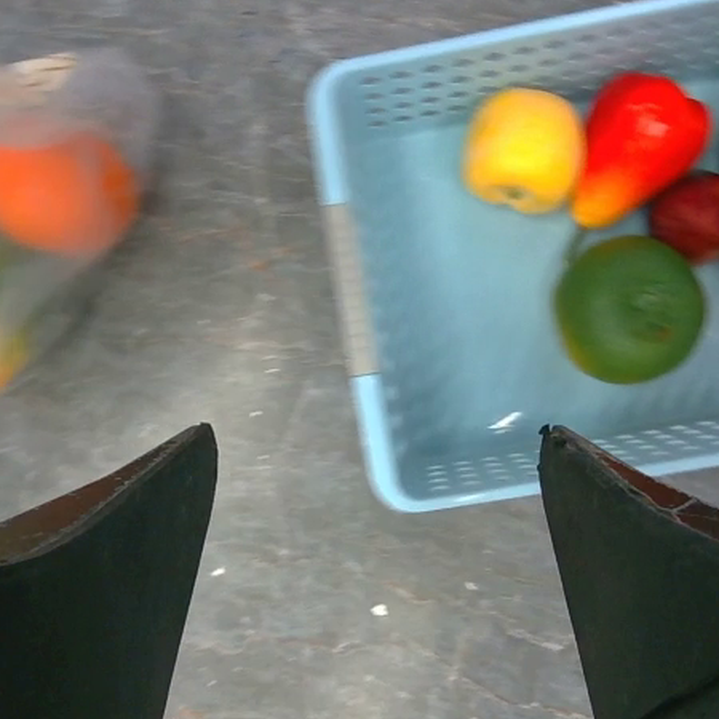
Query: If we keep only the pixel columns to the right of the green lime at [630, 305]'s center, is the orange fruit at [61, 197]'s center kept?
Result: no
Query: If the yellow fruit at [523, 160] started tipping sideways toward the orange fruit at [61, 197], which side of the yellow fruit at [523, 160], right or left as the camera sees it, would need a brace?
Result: left
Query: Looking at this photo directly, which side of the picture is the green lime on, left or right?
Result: right
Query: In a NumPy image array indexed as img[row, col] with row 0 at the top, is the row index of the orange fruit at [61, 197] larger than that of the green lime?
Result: no
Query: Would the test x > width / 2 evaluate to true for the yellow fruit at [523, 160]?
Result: yes
